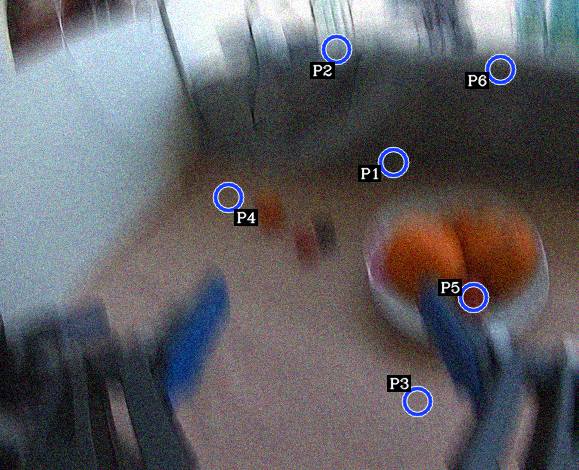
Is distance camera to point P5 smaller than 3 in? No
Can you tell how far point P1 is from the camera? 13.8 in
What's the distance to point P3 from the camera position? 6.7 in
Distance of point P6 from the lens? 7.9 in
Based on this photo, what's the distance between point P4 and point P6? 17.6 in
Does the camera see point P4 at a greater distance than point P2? Yes
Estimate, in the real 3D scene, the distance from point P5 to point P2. 13.3 in
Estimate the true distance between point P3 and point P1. 11.5 in
